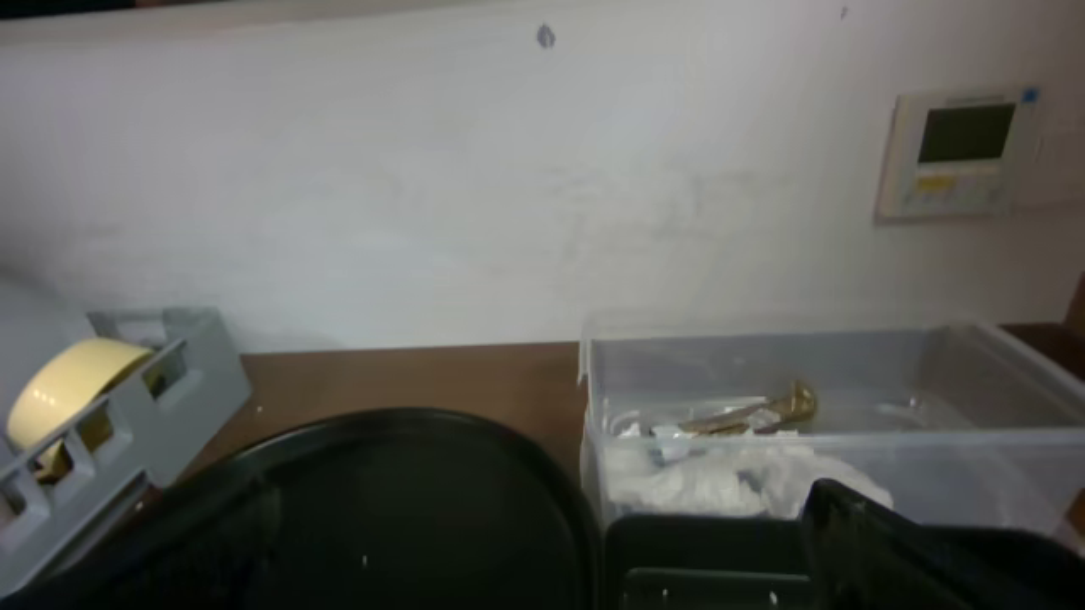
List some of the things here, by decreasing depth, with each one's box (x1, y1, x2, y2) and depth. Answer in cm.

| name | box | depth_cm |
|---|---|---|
| white wall thermostat | [876, 86, 1041, 219] | 54.1 |
| gray plastic basket | [0, 308, 251, 596] | 48.0 |
| clear plastic bin | [581, 322, 1085, 549] | 46.2 |
| brass metal object | [678, 381, 817, 435] | 45.4 |
| black round tray | [3, 408, 600, 610] | 42.9 |
| yellow tape roll | [7, 337, 153, 473] | 42.6 |
| white crumpled plastic bag | [604, 442, 893, 518] | 38.6 |

